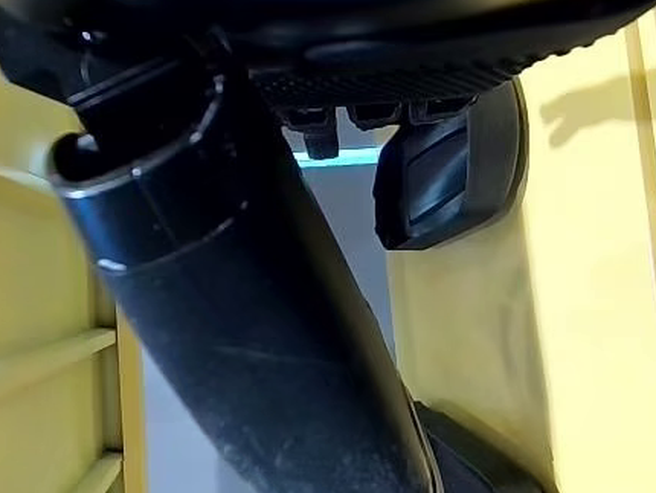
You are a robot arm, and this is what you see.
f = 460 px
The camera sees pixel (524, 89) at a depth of 31 centimetres.
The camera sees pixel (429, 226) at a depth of 42 centimetres.
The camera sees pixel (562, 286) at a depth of 29 centimetres.
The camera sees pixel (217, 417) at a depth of 7 centimetres.
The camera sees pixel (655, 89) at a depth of 21 centimetres.
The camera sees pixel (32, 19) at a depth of 5 centimetres.
